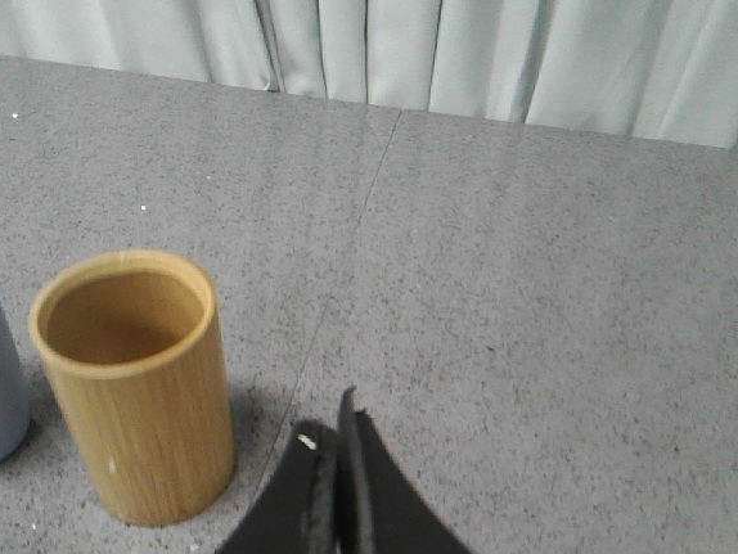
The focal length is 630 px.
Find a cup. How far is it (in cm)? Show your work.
Pixel: (125, 328)
Edges: (100, 254), (201, 509)
Size in the image = sqrt((201 - 100)**2 + (509 - 254)**2) = 274 px
Real size ~ 14.7 cm
Distance = focal length * real size / size in the image = 630 * 14.7 / 274 = 33.8 cm
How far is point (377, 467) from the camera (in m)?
0.092
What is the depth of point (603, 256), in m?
0.533
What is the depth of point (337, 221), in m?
0.565
